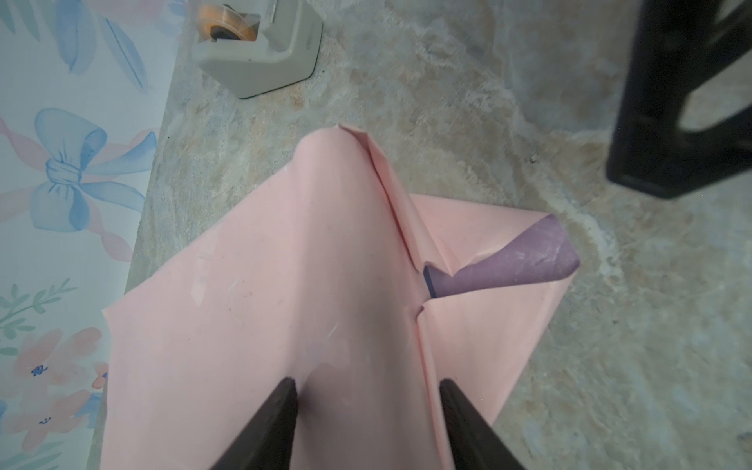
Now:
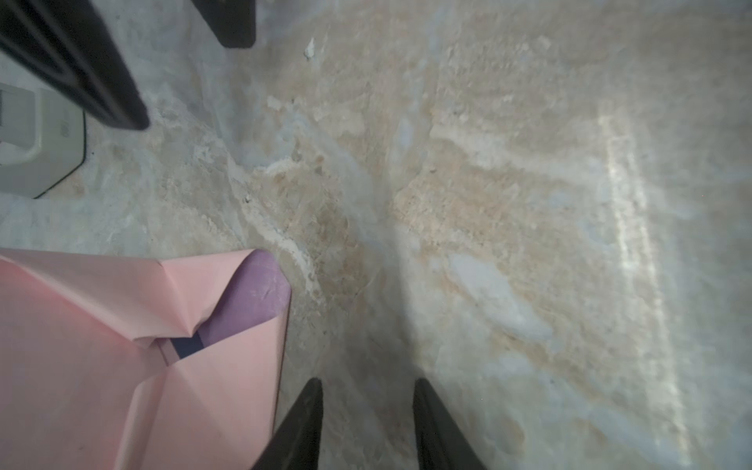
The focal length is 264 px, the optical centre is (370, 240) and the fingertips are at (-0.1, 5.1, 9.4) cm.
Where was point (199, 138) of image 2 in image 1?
[477, 83]
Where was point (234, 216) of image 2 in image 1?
[507, 172]
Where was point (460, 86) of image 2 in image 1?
out of view
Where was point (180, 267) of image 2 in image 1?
[428, 204]
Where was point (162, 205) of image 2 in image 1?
[404, 139]
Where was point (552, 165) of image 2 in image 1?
out of view
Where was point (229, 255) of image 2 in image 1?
[504, 210]
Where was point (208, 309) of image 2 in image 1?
[480, 257]
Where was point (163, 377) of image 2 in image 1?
[426, 308]
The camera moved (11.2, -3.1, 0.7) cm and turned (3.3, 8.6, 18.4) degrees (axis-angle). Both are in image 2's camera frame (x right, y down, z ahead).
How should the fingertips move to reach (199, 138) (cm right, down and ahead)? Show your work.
In image 1: (477, 83)
Lens distortion: small
Without the rotation = (477, 83) rotated by (-3.3, -8.6, -18.4) degrees = (383, 90)
Shift in x = 383 - 199 = 184 px
Pixels from centre = 383 - 370 = 13 px
Depth = (focal length · move right - pixels from centre · move ahead) / shift = (264 · 11.2 - 13 · 0.7) / 184 = (2956.8 - 9.1) / 184 = 2947.7 / 184 = 16.0 cm
Right of the camera ≈ -10.3 cm
Down from the camera ≈ -5.8 cm
From the fingertips = (right, down, depth) - fingertips = (-10.3, -5.8, 16.0) - (-0.1, 5.1, 9.4) = (-10.2, -10.9, 6.6) cm
Between the fingers? no
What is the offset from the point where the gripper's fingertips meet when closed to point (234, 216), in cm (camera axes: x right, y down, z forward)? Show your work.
In image 1: (507, 172)
Lens distortion: small
Without the rotation = (507, 172) rotated by (-3.3, -8.6, -18.4) degrees = (435, 160)
Shift in x = 435 - 234 = 201 px
Pixels from centre = 435 - 370 = 65 px
Depth = (focal length · move right - pixels from centre · move ahead) / shift = (264 · 11.2 - 65 · 0.7) / 201 = (2956.8 - 45.5) / 201 = 2911.3 / 201 = 14.5 cm
Right of the camera = (x - centre x) · depth / focal length = (234 - 370) · 14.5 / 264 = -7.5 cm
Down from the camera = (y - centre y) · depth / focal length = (216 - 240) · 14.5 / 264 = -1.3 cm
From the fingertips = (right, down, depth) - fingertips = (-7.5, -1.3, 14.5) - (-0.1, 5.1, 9.4) = (-7.4, -6.4, 5.1) cm
Between the fingers? no
